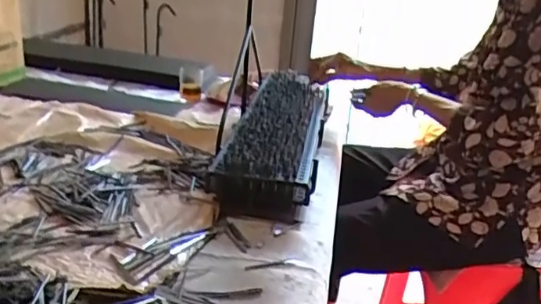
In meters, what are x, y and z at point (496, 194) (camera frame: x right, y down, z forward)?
(0.390, 0.073, 0.972)

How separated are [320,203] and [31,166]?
1.543ft

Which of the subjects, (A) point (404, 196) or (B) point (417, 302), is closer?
(A) point (404, 196)

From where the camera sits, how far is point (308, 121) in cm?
101.2

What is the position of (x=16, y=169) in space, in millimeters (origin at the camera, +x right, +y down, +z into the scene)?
(-407, 28, 906)

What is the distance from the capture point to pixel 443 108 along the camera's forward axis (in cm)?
101.6

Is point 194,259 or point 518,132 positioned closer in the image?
point 194,259

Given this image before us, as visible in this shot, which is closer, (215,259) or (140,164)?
(215,259)

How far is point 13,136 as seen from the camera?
1022 mm

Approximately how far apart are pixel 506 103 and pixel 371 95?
0.321 metres

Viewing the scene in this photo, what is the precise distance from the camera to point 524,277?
3.348ft

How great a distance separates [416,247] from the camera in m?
1.014

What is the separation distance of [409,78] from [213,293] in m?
0.685

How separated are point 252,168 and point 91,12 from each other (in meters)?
1.454

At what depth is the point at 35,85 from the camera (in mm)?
1373

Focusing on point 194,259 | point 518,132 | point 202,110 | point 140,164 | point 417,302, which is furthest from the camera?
point 417,302

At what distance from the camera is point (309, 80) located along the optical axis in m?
1.228

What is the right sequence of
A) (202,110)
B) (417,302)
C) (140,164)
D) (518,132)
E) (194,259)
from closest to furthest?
(194,259)
(518,132)
(140,164)
(202,110)
(417,302)

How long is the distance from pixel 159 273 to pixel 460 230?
555mm

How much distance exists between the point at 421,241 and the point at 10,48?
975mm

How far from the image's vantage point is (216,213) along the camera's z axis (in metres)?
0.813

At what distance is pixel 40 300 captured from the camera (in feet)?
1.864

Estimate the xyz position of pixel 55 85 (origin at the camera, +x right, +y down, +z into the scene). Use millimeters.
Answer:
(-528, -163, 1388)
